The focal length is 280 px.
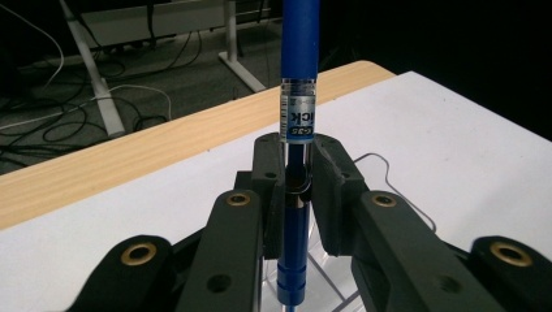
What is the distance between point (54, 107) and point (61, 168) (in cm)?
133.1

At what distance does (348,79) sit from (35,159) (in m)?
1.263

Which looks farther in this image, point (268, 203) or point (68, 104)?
point (68, 104)

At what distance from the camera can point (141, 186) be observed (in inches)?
11.32

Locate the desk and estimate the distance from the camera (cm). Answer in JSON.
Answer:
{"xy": [130, 152], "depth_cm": 34.7}

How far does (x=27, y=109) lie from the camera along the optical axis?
51.77 inches

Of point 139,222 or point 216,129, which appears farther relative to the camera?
point 216,129

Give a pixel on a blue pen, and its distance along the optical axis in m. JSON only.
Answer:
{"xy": [298, 98], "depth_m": 0.096}

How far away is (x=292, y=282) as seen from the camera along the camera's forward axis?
0.119 m

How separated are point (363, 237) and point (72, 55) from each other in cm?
202.2

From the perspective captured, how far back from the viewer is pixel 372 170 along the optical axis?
0.324m

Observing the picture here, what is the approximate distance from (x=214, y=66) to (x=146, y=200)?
158.1 cm

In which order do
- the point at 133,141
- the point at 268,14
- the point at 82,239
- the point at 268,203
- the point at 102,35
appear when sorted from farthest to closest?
the point at 268,14, the point at 102,35, the point at 133,141, the point at 82,239, the point at 268,203

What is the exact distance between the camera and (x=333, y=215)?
84 mm

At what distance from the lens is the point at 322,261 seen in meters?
0.241

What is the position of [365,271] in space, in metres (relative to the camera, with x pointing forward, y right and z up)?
(0.075, 0.024, -0.031)

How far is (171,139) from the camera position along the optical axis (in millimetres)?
368

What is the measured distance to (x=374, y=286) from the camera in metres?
0.070

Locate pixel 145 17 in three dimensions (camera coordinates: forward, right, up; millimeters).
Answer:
(1362, -637, 675)
